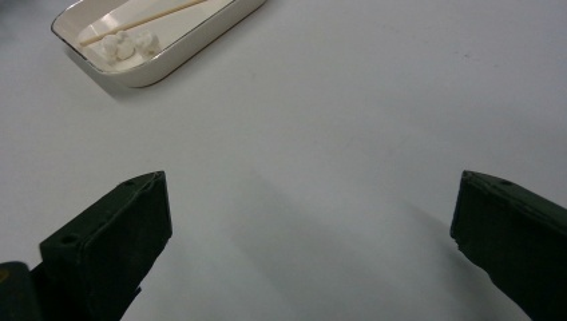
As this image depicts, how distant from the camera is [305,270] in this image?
10.5cm

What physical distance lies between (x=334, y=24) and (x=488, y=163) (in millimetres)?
127

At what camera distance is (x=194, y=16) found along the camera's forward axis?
231 millimetres

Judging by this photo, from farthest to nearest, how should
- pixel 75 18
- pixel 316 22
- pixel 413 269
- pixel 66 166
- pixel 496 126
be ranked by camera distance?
pixel 75 18 > pixel 316 22 > pixel 66 166 > pixel 496 126 > pixel 413 269

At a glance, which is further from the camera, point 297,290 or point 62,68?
point 62,68

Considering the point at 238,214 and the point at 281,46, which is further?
the point at 281,46

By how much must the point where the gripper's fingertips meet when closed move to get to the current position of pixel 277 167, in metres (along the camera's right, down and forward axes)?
(-0.011, -0.003, 0.022)

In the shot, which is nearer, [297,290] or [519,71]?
[297,290]

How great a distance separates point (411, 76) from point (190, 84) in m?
0.130

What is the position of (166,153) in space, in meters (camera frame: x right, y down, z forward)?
(-0.062, -0.004, 0.154)

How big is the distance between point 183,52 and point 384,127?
139 millimetres

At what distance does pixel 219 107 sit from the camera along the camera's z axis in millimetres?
167

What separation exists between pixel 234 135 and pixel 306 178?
0.048 m

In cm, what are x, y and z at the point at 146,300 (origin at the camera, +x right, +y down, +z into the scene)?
(-5.2, 5.4, 11.1)

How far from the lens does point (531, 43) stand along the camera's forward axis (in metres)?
0.146

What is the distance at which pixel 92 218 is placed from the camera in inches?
2.39

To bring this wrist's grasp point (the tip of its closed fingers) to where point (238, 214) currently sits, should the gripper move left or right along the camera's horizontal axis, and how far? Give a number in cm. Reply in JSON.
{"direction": "left", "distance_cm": 2.8}

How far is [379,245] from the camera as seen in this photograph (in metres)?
0.105

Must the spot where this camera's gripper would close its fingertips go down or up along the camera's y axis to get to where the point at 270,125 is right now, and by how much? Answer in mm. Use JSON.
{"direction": "up", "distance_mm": 25}

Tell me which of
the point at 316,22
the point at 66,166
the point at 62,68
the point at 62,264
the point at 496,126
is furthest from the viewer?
the point at 62,68

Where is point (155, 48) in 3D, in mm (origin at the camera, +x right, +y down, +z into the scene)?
(-84, -74, 192)

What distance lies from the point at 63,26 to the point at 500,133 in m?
0.323

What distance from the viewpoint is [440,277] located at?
9.5cm

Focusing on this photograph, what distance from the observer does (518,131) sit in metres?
0.120

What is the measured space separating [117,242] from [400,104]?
0.130 meters

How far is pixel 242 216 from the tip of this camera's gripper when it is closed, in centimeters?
3.3

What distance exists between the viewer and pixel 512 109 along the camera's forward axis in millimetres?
127
